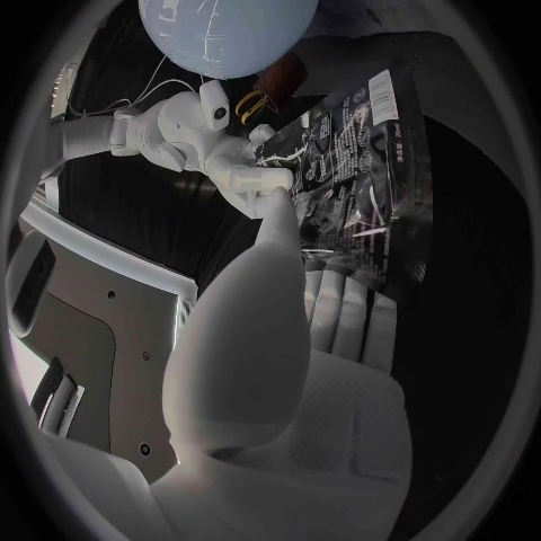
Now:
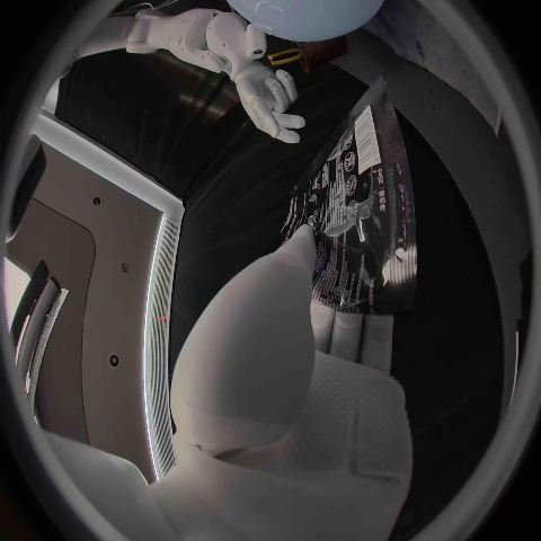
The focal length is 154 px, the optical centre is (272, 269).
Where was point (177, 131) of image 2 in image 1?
[177, 215]
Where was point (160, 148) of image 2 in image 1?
[164, 234]
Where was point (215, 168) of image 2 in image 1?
[220, 241]
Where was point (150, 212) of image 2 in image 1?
[165, 297]
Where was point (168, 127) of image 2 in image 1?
[168, 213]
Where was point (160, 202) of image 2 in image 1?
[173, 285]
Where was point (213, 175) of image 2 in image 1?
[219, 248]
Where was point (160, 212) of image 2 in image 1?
[174, 295]
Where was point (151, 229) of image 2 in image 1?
[168, 313]
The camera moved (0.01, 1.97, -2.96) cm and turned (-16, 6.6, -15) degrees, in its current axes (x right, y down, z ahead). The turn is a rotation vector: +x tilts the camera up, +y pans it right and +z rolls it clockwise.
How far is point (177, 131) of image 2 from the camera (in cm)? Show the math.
Same point in image 1: (177, 215)
Lens distortion: too large to triangulate
Estimated depth: about 84.3 cm
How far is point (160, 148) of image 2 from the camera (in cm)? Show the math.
Same point in image 1: (164, 234)
Lens distortion: too large to triangulate
Estimated depth: about 90.1 cm
